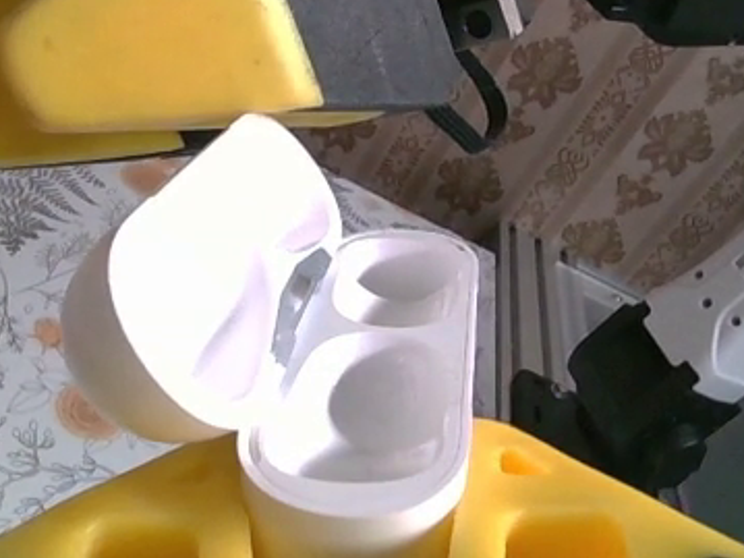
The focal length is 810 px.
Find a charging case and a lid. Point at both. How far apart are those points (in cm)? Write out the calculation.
Charging case: pixel (229, 312), depth ≈ 8.1 cm
Lid: pixel (183, 310), depth ≈ 7.6 cm
Gap across the image ≈ 0.4 cm
Depth gap = 8.1 - 7.6 = 0.5 cm
Total distance = √(gap across the image² + depth gap²) = √(0.4² + 0.5²) = 0.6 cm
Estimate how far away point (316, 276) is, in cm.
10.0
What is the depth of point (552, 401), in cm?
60.3
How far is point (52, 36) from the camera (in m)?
0.102
